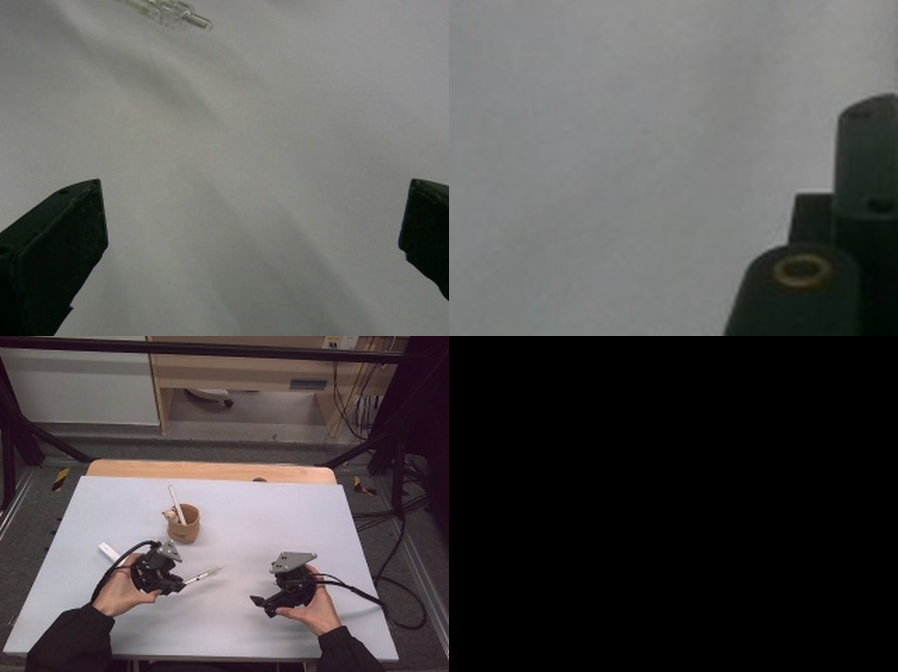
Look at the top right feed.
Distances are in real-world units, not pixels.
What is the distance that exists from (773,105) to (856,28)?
0.084 ft

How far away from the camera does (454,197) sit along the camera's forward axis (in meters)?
0.165

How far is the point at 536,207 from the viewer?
0.162 m

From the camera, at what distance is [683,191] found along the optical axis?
6.19 inches

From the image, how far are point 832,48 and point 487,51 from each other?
75 mm

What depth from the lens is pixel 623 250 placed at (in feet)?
0.517

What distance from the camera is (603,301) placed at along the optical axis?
0.514 feet

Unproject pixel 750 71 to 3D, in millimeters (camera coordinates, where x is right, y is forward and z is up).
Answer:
(17, 159, 21)

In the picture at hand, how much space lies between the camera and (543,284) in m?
0.159

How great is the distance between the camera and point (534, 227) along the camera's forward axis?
16.1cm

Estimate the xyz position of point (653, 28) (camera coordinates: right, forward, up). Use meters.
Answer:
(-0.004, 0.164, 0.031)

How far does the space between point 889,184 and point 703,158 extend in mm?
83

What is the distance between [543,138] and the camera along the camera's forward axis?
0.164 meters

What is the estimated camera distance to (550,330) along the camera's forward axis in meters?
0.158

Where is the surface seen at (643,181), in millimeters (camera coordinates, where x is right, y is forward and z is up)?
(-5, 159, -3)

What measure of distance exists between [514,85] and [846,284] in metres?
0.114

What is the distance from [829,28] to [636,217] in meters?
0.058
